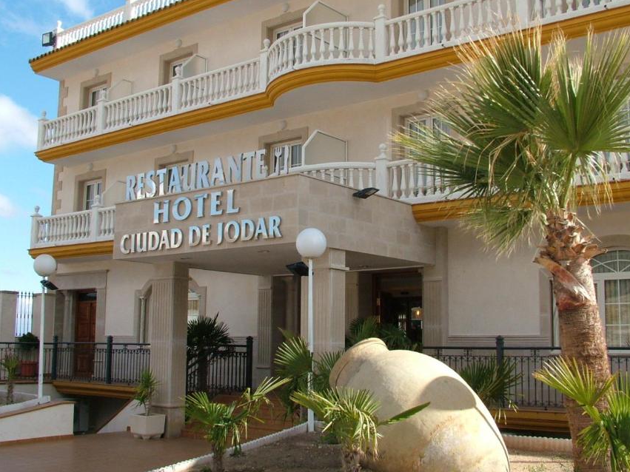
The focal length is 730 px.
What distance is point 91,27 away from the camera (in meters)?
23.3

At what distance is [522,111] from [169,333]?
31.6 ft

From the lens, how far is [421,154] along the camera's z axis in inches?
354

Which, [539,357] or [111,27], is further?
[111,27]

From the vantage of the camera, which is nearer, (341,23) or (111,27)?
(341,23)

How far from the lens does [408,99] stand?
1630 centimetres

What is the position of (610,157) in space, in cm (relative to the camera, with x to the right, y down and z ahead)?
(523, -138, 1293)

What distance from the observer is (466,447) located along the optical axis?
8.04 meters

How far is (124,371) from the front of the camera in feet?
64.7

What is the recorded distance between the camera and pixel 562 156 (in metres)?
7.72

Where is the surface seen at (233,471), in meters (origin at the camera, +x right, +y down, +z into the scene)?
(-1.05, 3.04, 9.44)

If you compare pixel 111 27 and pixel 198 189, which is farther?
pixel 111 27

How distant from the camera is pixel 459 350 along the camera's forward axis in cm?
1530

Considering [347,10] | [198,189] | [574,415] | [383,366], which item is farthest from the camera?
[347,10]

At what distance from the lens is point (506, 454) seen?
8.46 metres

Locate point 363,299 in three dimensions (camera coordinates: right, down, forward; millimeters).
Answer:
(1141, 1501, 17326)

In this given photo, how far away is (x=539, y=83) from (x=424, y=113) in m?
8.77

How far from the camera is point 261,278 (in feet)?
59.1

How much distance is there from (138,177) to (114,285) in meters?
7.99

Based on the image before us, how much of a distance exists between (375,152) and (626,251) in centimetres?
579

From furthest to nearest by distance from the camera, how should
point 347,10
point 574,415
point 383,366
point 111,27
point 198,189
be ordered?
point 111,27 > point 347,10 > point 198,189 > point 383,366 > point 574,415

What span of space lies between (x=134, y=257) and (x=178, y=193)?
67.8 inches

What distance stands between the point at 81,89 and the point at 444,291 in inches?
578
